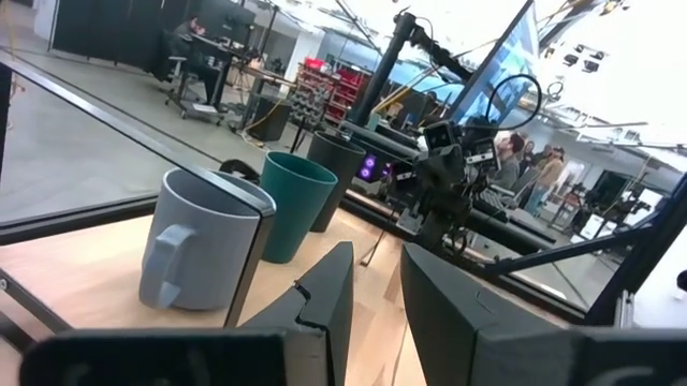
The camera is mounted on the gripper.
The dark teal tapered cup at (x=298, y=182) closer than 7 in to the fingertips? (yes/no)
no
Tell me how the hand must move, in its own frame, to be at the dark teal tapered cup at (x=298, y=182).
left: 2.4 in, then down: 2.1 in, then forward: 9.6 in
